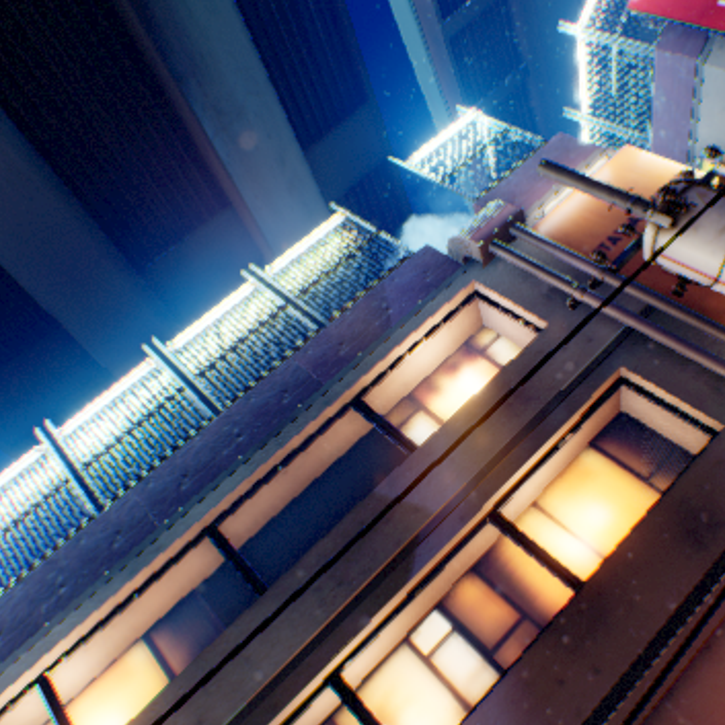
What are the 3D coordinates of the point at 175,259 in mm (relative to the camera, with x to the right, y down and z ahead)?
(-6109, -3350, 23734)

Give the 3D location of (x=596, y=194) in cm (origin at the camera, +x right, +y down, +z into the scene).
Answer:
(283, -200, 773)

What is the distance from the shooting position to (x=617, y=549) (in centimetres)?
739

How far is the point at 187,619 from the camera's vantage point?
32.4ft

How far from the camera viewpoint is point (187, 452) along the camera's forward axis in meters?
10.6

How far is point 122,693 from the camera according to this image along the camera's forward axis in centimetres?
950

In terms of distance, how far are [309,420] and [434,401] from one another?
7.04 feet

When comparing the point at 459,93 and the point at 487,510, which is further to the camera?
the point at 459,93

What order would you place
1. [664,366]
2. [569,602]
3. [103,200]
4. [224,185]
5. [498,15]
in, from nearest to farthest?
1. [569,602]
2. [664,366]
3. [103,200]
4. [224,185]
5. [498,15]

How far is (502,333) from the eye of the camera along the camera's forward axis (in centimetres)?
1134

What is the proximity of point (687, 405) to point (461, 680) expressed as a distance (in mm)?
4673

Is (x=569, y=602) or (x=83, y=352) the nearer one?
(x=569, y=602)

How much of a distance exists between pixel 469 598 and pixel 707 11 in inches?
464

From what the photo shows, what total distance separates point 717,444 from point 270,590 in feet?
19.9

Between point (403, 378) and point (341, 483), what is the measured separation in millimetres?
2000

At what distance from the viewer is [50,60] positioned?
19268 mm

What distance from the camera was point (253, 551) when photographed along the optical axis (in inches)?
405

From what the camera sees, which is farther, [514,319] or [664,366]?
[514,319]

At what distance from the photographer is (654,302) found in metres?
9.07

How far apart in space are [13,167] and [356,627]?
15.8 meters

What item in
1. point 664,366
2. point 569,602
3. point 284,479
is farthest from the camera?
point 284,479

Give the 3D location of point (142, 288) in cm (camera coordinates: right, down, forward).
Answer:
(-670, -220, 2211)

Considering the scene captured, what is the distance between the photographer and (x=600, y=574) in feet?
23.9
